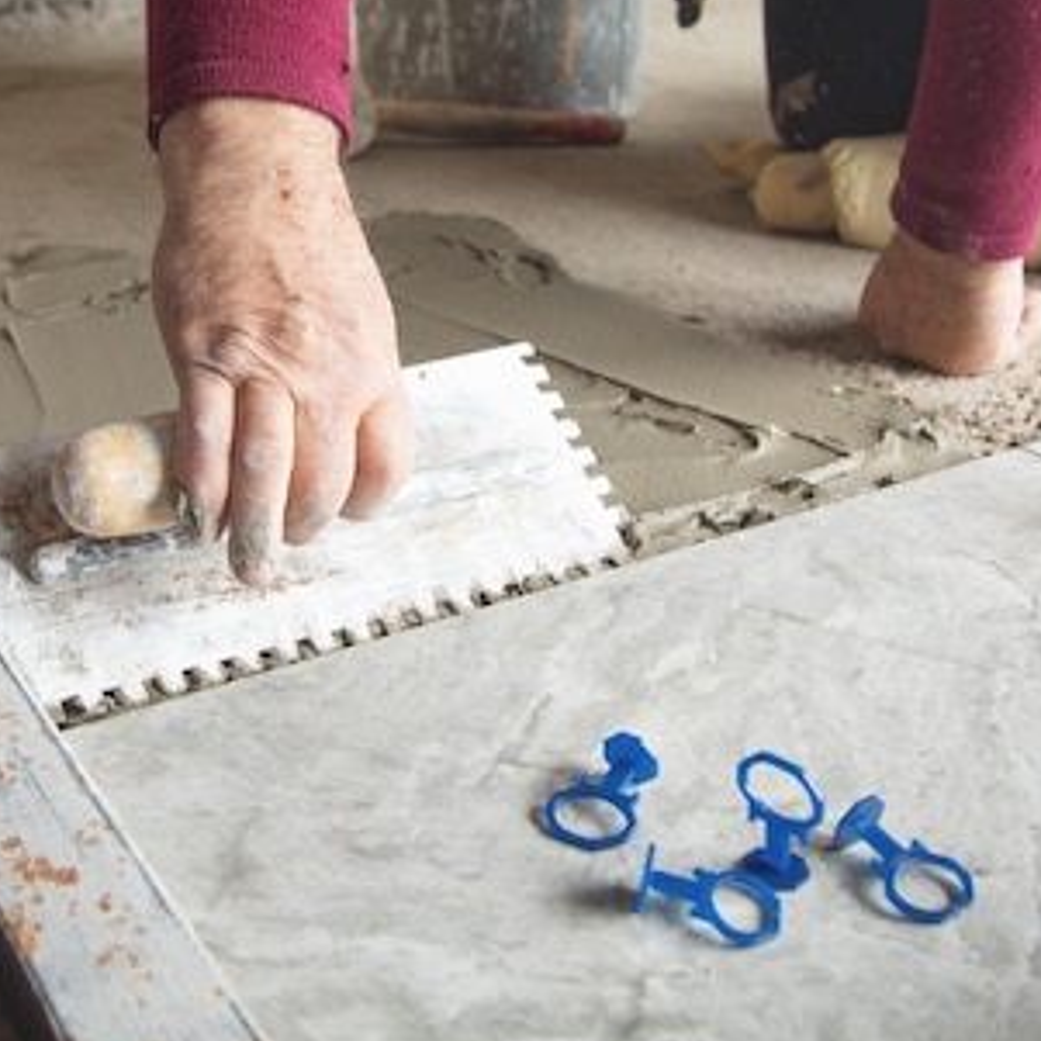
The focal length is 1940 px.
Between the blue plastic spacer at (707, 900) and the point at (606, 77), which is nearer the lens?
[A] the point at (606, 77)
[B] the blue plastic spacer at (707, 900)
B

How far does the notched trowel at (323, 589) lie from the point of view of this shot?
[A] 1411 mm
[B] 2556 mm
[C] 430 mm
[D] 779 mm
D

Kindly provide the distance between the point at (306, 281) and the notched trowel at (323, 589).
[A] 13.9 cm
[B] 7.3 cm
A

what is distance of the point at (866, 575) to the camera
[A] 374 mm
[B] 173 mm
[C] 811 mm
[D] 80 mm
C

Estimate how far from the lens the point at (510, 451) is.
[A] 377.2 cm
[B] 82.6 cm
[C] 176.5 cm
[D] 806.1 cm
B

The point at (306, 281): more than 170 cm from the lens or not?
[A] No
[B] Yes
A

